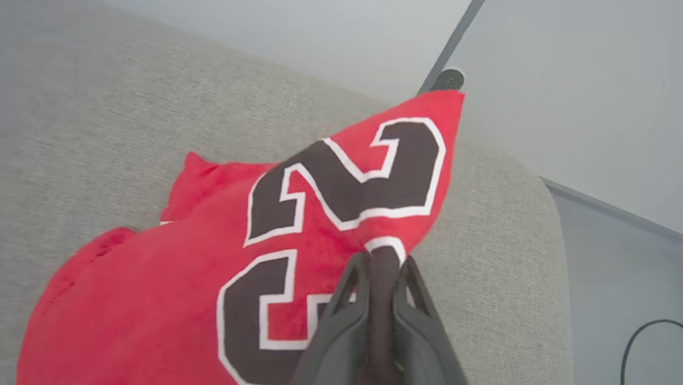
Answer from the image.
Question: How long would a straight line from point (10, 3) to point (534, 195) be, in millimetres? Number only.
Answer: 520

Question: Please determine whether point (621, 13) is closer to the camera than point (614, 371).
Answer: yes

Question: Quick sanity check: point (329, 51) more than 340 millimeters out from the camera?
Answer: yes

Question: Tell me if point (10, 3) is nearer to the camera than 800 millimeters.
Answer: yes

